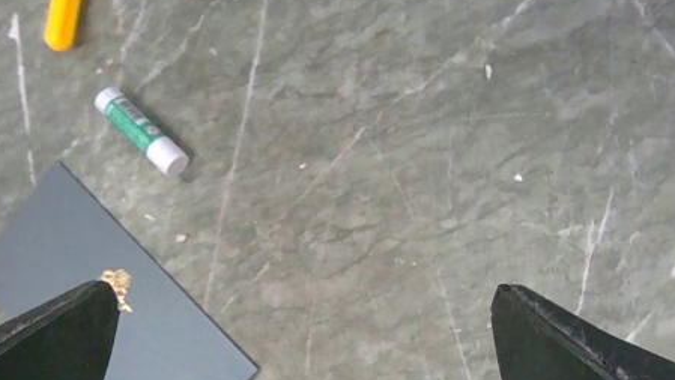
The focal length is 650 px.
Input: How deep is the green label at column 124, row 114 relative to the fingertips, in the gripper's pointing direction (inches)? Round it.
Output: Roughly 10 in
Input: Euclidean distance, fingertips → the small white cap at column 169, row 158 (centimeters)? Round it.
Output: Roughly 31 cm
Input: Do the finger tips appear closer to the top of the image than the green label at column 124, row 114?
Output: No
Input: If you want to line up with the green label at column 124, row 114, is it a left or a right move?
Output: Left
